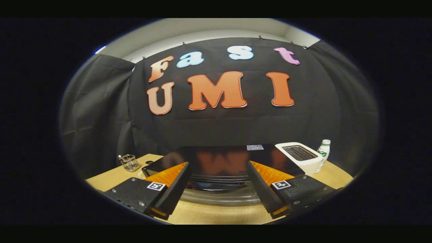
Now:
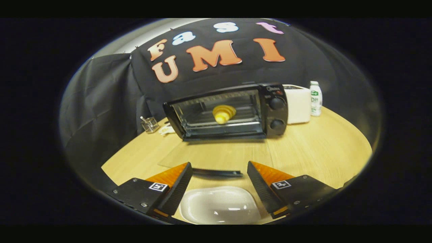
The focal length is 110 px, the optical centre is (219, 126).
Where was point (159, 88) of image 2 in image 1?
[148, 118]
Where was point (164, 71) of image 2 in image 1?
[158, 100]
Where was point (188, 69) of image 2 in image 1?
[184, 105]
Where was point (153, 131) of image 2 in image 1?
[132, 170]
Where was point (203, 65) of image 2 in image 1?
[201, 103]
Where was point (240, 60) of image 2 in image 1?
[245, 103]
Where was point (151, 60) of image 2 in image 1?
[149, 81]
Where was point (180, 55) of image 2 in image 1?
[180, 83]
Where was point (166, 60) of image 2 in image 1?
[163, 86]
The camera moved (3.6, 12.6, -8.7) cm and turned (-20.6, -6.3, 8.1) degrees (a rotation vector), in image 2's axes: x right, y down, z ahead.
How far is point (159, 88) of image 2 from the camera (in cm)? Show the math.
Match in image 1: (148, 118)
Lens distortion: too large to triangulate
Depth by eye ≈ 87.6 cm
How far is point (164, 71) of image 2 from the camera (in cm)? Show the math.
Match in image 1: (158, 100)
Lens distortion: too large to triangulate
Depth by eye ≈ 77.6 cm
